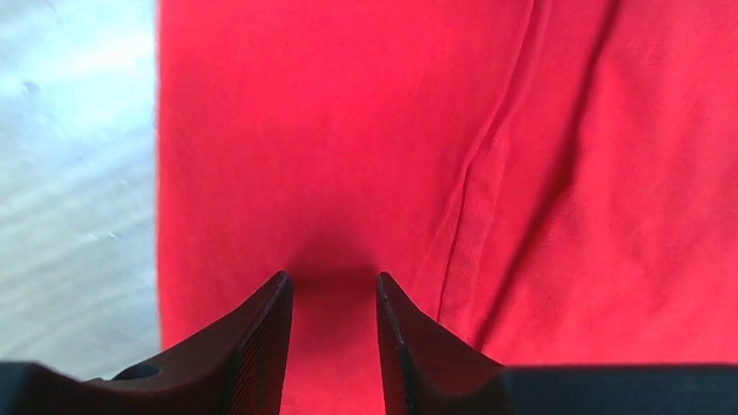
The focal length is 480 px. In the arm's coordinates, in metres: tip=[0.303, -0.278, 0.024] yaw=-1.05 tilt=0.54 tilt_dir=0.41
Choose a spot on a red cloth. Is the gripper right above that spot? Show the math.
Red cloth: at (482, 113)
Where the gripper would land: (330, 270)
Offset right in the image ≈ 0.046 m
Offset up in the image ≈ 0.051 m
Image right, in the arm's axes = (cos(yaw), sin(yaw)) = (cos(-1.05), sin(-1.05)) = (0.498, -0.867)
Image up, in the arm's axes = (-sin(yaw), cos(yaw)) = (0.867, 0.498)
Move = offset right × image right + offset up × image up = 0.046 × (0.498, -0.867) + 0.051 × (0.867, 0.498) = (0.067, -0.014) m
Target = tip + move = (0.303, -0.278) + (0.067, -0.014) = (0.370, -0.292) m
Length of the move = √(0.067² + (-0.014)²) = 0.068 m
Lined up (within 0.02 m)? 0.068 ≥ 0.02, so no
